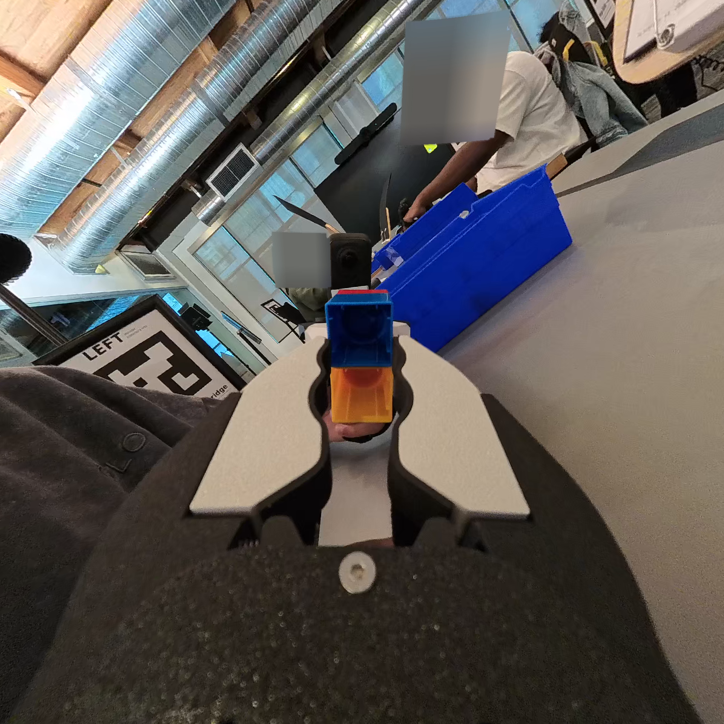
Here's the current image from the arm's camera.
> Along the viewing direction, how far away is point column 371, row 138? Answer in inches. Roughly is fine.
139
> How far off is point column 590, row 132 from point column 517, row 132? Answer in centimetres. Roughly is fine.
26
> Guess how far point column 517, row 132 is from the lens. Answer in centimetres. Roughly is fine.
107
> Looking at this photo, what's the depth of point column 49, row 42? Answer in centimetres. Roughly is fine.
210
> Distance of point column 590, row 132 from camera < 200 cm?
yes
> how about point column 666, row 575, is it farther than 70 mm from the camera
yes
